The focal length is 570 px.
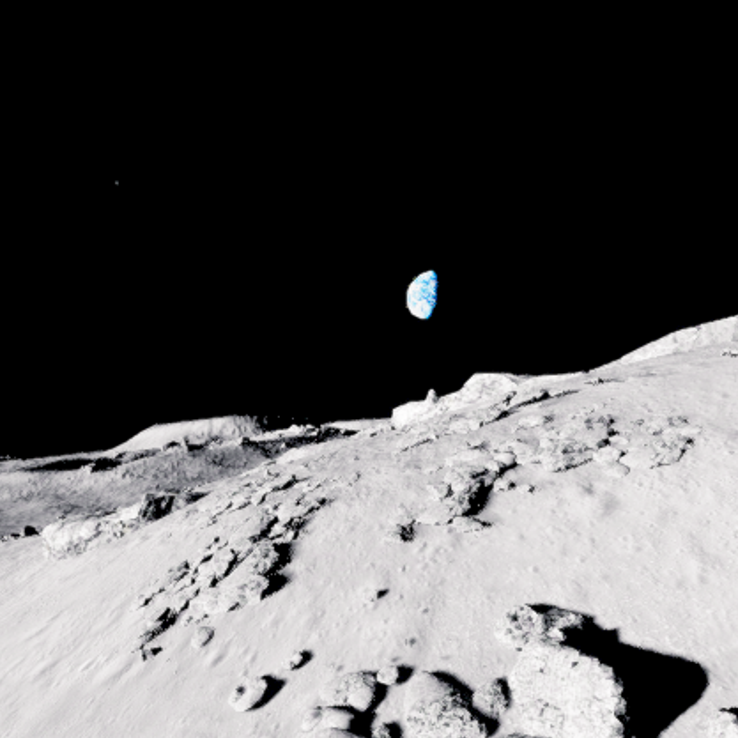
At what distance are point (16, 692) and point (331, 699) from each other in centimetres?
1291

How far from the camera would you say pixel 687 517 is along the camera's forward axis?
14.0 meters

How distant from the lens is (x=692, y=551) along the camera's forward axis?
12.8 meters

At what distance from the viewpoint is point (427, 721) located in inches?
411

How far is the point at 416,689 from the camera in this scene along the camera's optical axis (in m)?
11.2

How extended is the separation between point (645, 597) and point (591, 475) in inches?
223

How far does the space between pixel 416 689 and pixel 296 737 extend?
2623mm

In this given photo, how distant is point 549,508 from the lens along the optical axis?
649 inches

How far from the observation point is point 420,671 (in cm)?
1205

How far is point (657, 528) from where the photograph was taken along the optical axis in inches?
551

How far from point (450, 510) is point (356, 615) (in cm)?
465

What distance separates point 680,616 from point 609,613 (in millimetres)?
1358

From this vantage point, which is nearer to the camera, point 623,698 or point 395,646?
point 623,698

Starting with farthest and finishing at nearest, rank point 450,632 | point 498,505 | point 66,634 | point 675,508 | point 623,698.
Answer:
point 66,634
point 498,505
point 675,508
point 450,632
point 623,698

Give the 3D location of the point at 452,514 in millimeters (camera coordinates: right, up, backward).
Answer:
(2625, -4682, -17508)

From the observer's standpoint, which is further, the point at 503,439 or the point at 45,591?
the point at 45,591

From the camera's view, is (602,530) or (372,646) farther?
(602,530)

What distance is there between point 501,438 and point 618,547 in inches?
375

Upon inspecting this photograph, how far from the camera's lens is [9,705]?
57.3ft

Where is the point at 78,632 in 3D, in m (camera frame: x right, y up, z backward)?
(-10.95, -10.12, -20.97)

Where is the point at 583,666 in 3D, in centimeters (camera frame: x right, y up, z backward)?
(378, -531, -967)

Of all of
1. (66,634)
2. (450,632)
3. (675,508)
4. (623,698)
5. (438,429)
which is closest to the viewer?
(623,698)

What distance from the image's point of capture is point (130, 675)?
16065 millimetres
